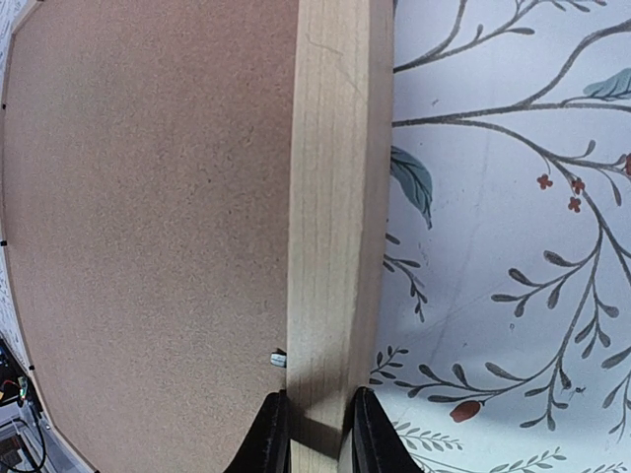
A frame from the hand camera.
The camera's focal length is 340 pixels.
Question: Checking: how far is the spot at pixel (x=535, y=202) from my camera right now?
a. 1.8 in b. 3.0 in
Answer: b. 3.0 in

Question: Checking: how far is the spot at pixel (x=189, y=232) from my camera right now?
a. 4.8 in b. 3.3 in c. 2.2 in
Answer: a. 4.8 in

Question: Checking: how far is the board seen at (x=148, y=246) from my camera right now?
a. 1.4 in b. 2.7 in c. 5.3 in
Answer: c. 5.3 in

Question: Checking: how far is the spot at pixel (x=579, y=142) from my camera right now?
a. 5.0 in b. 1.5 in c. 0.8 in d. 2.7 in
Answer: d. 2.7 in

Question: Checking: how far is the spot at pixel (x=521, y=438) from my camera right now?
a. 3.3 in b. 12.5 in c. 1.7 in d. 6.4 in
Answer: a. 3.3 in

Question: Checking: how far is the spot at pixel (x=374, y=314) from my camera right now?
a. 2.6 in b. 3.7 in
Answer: b. 3.7 in

